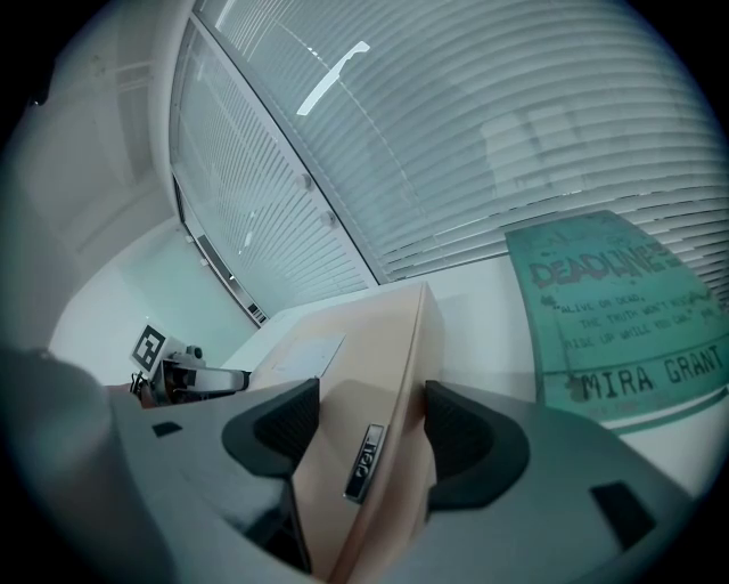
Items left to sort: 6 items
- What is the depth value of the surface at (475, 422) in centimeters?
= 5.6
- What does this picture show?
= It shows a wide-angle wrist-camera view of a gripper at a pale peach box-like object, with a book beside it and window blinds behind.
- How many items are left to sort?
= 6 items
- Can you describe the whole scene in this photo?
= A gripper with black-padded fingers reaches around a pale peach, box-like object with a small dark label on a white surface. A green book lies to the right, and large windows with horizontal blinds are behind. Another piece of equipment and a black-and-white square marker are visible at the left.
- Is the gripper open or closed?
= Partly open, around an object
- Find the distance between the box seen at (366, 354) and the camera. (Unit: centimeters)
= 12.4
